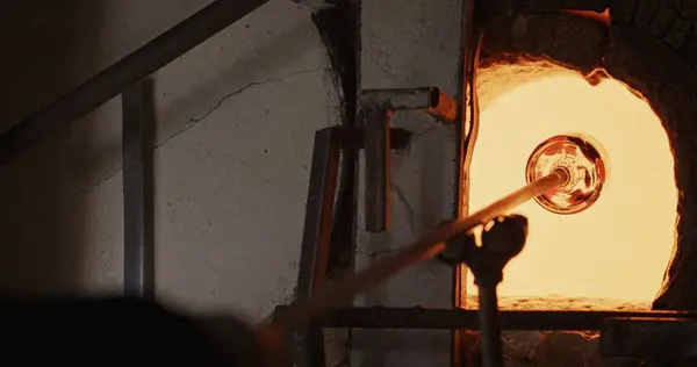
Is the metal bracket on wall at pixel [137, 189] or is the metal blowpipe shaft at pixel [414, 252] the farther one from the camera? metal bracket on wall
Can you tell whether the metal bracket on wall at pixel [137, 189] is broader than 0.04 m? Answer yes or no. yes
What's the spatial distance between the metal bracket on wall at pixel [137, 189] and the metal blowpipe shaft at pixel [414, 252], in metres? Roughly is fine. 0.9
